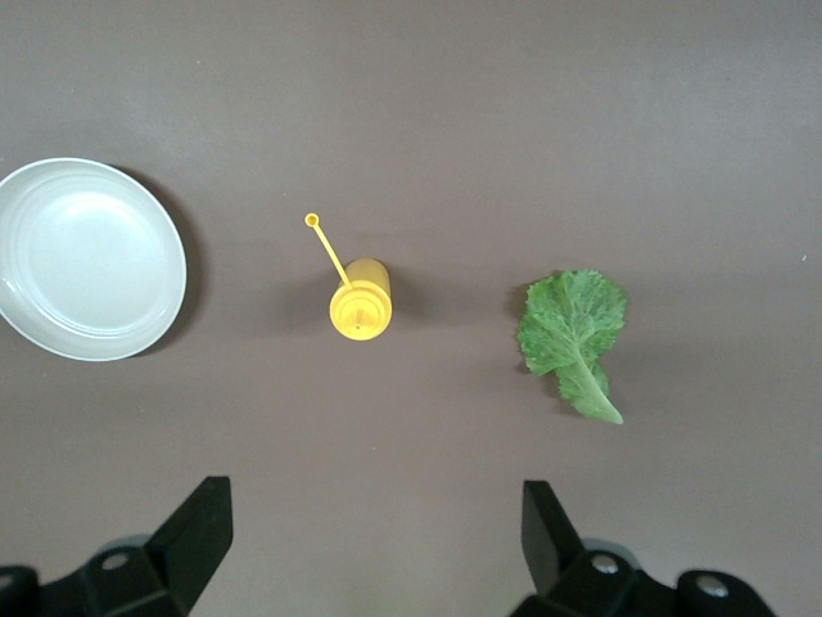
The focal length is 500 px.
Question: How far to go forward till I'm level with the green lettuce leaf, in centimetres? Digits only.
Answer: 35.1

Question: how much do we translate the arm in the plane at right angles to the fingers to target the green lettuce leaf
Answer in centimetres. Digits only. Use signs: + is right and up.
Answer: (+17.7, +0.7)

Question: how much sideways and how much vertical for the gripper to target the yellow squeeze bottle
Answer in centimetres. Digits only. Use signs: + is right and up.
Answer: (-2.6, +4.2)

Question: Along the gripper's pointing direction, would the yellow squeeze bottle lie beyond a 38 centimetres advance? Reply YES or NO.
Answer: NO

